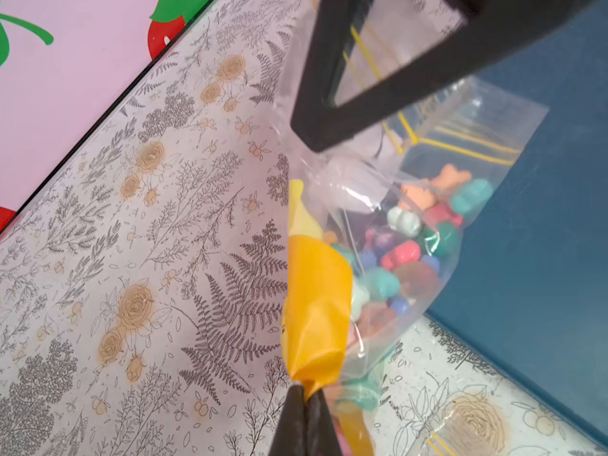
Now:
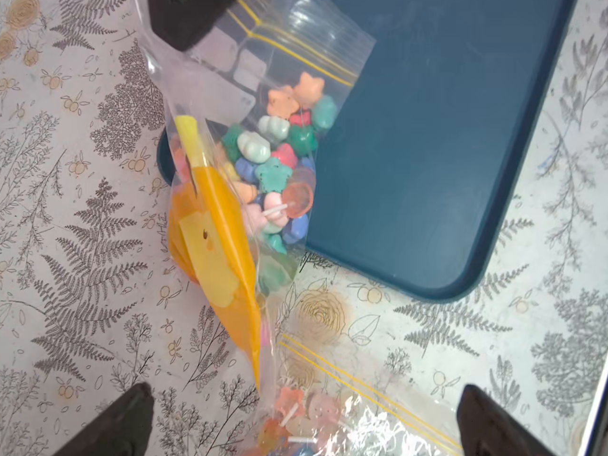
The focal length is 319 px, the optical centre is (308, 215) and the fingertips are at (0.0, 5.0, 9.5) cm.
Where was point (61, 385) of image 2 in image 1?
[198, 400]
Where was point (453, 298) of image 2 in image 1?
out of view
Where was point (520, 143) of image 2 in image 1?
out of view
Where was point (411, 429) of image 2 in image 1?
out of view
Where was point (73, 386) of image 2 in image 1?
[208, 406]
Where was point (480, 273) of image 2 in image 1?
out of view
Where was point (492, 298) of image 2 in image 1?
out of view
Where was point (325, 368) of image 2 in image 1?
out of view
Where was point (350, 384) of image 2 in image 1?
out of view
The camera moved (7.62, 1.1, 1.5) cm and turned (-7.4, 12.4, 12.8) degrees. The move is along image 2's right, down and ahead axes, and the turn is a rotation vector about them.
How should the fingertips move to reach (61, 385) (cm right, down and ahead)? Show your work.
Same point in image 1: (198, 400)
Lens distortion: small
Corrected for the turn = (198, 400) rotated by (7.4, -12.4, -12.8) degrees = (167, 389)
Shift in x = 167 − 61 = 106 px
Pixels from centre = 167 − 308 = -141 px
Depth = (focal length × move right − pixels from centre × move ahead) ÷ shift = (319 × 7.62 − (-141) × 1.5) ÷ 106 = (2430.78 − (-211.5)) ÷ 106 = 2642.28 ÷ 106 = 24.9 cm
Right of the camera ≈ -19.4 cm
Down from the camera ≈ 12.4 cm
From the fingertips = (right, down, depth) − fingertips = (-19.4, 12.4, 24.9) − (0.0, 5.0, 9.5) = (-19.4, 7.4, 15.4) cm
Is that point where the fingertips would close? no
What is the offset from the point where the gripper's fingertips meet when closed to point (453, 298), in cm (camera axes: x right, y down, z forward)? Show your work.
Same point in image 1: out of view, so can't triangulate
Depth ≈ 21.2 cm
Right of the camera ≈ 9.7 cm
Down from the camera ≈ 5.2 cm
From the fingertips = (right, down, depth) − fingertips = (9.7, 5.2, 21.2) − (0.0, 5.0, 9.5) = (9.7, 0.2, 11.7) cm
Is that point where the fingertips would close? no
